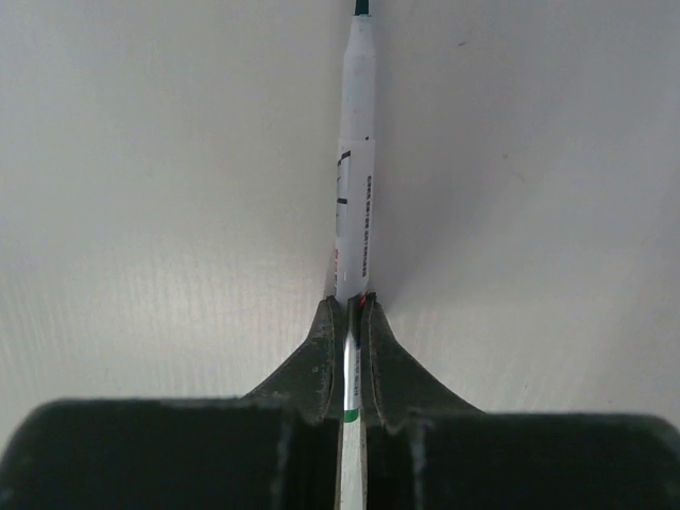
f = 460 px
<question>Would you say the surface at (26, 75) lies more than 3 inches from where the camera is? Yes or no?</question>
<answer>Yes.</answer>
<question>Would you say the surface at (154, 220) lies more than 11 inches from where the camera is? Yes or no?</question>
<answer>No.</answer>
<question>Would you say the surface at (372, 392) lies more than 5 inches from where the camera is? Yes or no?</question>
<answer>No.</answer>
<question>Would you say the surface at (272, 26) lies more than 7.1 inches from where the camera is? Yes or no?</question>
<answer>No.</answer>
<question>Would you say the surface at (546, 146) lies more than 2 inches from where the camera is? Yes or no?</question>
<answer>Yes.</answer>
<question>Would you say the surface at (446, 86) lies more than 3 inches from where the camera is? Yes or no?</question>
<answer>Yes.</answer>
